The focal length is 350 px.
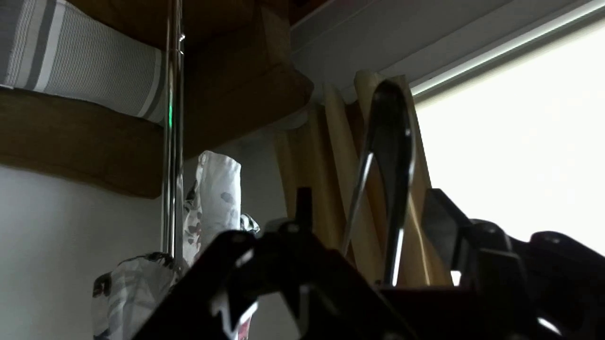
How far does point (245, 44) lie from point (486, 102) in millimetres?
897

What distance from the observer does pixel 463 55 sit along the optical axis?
129.5cm

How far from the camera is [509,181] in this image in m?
1.14

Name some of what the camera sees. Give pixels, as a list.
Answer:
- black hanger (399, 203)

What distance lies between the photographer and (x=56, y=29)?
3.495 feet

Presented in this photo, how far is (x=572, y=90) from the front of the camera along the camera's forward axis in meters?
1.09

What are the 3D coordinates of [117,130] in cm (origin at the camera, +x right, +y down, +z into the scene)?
(-69.4, -15.4, 128.8)

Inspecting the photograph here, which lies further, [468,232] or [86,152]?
[86,152]

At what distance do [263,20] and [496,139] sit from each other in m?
0.93

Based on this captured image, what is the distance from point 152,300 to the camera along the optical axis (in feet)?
1.18

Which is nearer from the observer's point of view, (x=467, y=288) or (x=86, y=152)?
(x=467, y=288)

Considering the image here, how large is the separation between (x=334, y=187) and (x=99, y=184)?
0.91 m

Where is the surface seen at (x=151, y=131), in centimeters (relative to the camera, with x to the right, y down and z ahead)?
(-61.3, -16.2, 138.4)

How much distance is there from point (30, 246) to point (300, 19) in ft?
5.03

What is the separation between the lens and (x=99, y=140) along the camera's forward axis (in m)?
1.25

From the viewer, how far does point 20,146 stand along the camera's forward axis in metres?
1.11

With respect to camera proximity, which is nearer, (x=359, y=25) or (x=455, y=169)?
(x=455, y=169)

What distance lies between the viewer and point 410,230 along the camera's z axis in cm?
96.9
